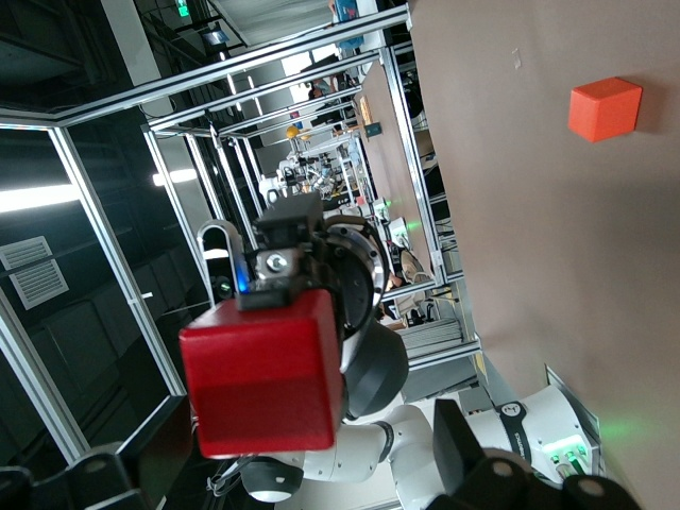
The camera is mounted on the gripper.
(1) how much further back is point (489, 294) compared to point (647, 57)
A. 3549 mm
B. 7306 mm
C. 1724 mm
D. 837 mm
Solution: D.
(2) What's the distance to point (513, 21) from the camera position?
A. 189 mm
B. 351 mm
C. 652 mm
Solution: C.
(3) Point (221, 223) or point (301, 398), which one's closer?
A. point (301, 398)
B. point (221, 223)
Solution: A.
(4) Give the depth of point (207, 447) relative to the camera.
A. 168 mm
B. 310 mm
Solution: A.
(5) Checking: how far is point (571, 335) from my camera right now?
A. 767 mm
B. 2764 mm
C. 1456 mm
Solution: A.
